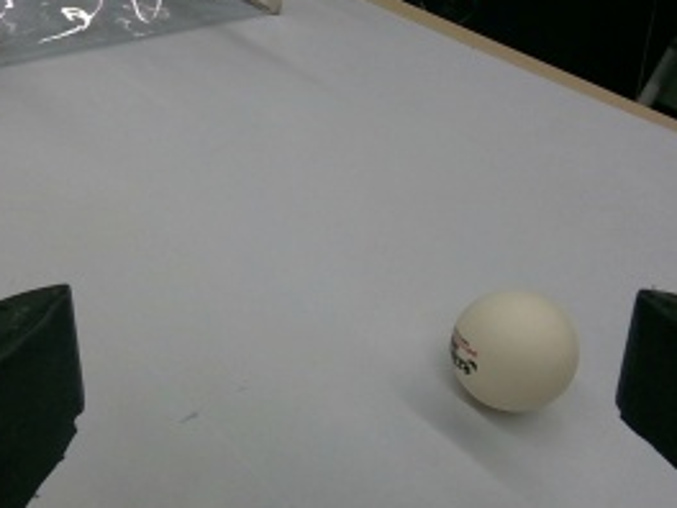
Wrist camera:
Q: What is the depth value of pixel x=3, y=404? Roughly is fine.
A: 6 centimetres
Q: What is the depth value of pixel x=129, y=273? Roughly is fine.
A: 21 centimetres
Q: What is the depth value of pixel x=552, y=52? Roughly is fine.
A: 165 centimetres
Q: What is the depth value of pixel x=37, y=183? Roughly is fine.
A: 24 centimetres
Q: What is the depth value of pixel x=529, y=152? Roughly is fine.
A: 34 centimetres
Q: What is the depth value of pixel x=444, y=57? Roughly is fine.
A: 43 centimetres
